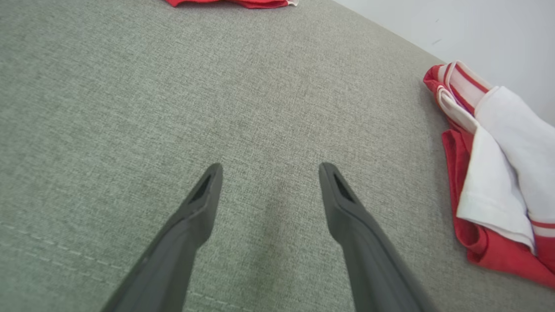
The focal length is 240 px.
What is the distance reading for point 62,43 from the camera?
0.416ft

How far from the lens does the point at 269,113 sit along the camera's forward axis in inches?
5.99

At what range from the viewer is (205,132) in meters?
0.131

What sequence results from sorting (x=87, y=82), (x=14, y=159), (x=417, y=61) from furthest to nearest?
1. (x=417, y=61)
2. (x=87, y=82)
3. (x=14, y=159)

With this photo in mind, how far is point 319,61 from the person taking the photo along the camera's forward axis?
0.659 ft

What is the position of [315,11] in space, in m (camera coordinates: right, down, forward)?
(0.042, -0.163, 0.272)

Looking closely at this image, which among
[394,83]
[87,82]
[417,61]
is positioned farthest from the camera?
[417,61]

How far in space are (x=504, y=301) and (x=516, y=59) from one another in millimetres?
656

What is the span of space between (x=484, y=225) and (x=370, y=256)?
0.430ft

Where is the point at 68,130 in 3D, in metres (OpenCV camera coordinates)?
(-0.100, -0.012, 0.108)

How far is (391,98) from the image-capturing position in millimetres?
210

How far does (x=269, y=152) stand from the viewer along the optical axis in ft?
0.455

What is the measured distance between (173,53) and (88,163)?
0.085 metres

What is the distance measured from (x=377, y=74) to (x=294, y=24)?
0.090 metres

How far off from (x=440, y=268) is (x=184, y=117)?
0.574 feet

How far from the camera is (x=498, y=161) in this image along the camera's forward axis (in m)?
0.169

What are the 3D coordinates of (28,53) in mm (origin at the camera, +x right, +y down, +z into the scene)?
(-134, -56, 117)

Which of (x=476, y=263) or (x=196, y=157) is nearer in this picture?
(x=196, y=157)

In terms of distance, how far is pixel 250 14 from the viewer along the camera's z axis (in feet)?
0.678

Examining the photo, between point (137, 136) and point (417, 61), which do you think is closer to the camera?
point (137, 136)

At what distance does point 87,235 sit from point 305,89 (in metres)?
0.152

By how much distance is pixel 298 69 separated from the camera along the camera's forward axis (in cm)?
18.4

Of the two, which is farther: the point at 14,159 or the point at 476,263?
the point at 476,263
